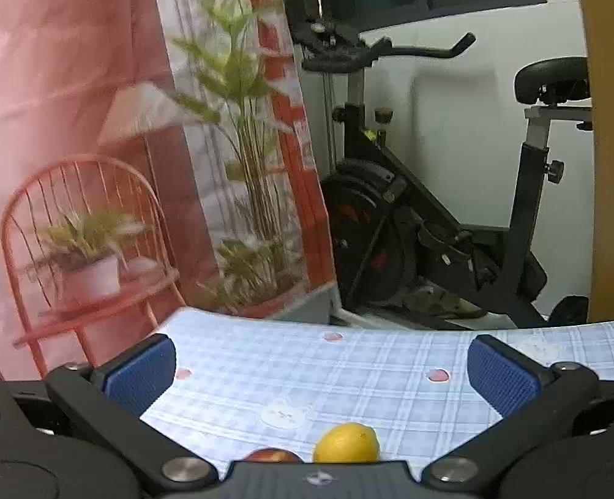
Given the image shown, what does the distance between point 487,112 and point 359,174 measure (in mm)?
433

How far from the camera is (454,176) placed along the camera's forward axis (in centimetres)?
143.5

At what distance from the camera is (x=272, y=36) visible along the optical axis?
3.828 feet

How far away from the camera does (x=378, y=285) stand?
4.840ft

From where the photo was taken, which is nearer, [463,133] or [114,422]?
[114,422]

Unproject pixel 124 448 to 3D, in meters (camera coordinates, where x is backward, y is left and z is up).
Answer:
(-0.063, 0.029, -0.031)

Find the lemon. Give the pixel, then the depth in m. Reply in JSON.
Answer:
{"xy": [347, 442], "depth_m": 0.382}

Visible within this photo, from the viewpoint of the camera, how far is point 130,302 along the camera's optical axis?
1.06m

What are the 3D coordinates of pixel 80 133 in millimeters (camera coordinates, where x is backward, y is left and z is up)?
(-908, 503, 252)

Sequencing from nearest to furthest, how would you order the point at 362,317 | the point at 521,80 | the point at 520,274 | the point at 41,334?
the point at 521,80, the point at 41,334, the point at 520,274, the point at 362,317

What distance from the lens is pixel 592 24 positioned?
18.74 inches

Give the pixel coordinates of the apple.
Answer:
[273,457]

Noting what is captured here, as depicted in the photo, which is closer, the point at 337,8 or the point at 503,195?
the point at 503,195

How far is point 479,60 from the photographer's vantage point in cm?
120.5

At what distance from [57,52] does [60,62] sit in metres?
0.03

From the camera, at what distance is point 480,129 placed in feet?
4.26

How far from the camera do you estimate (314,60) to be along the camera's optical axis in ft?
3.59

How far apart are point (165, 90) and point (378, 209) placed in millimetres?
676

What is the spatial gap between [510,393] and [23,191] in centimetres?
100.9
